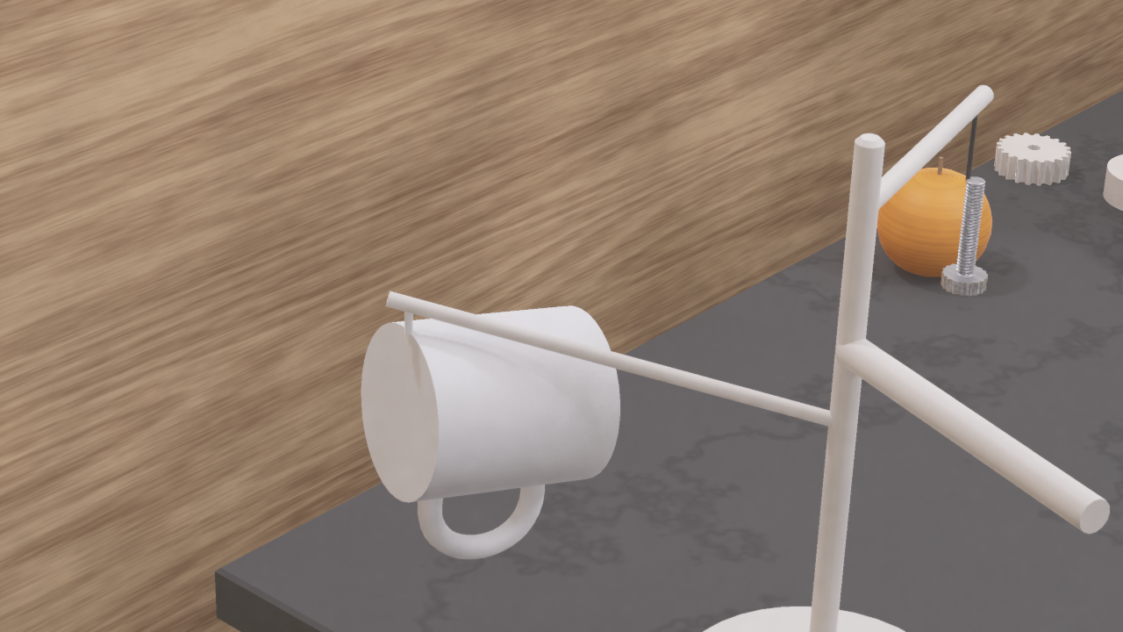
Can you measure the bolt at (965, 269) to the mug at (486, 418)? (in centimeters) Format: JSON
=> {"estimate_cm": 22.6}
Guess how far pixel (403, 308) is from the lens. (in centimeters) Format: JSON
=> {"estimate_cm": 94.1}
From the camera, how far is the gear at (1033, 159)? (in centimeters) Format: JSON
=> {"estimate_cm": 151.7}
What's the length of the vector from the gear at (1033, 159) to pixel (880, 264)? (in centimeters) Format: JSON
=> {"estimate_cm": 16.4}
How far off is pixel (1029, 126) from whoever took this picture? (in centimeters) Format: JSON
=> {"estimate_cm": 198.2}
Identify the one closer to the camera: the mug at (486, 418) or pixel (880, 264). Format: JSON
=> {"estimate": "mug at (486, 418)"}
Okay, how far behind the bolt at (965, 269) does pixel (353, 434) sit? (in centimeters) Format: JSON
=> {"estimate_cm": 41.7}
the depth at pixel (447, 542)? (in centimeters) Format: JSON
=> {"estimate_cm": 99.6}
